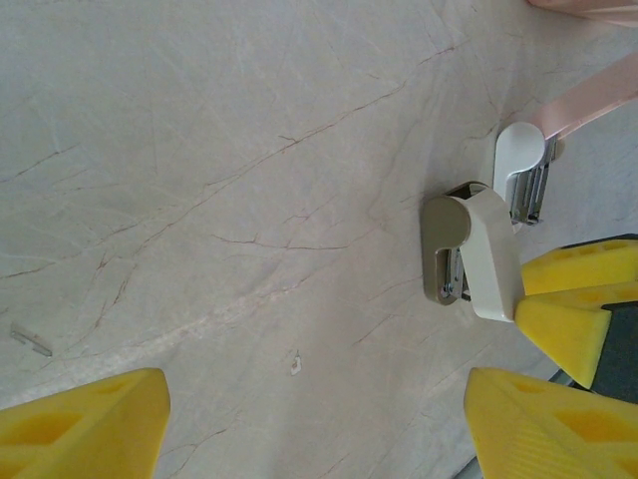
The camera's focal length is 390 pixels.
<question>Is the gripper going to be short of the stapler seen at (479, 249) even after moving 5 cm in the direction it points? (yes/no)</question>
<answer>Yes</answer>
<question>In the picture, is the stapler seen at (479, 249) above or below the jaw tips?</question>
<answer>Above</answer>
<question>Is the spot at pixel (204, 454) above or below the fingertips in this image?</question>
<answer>Below</answer>
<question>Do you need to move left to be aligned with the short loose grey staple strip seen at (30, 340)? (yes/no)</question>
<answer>Yes</answer>
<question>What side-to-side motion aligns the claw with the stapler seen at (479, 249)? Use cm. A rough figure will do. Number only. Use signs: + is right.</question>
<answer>+7</answer>
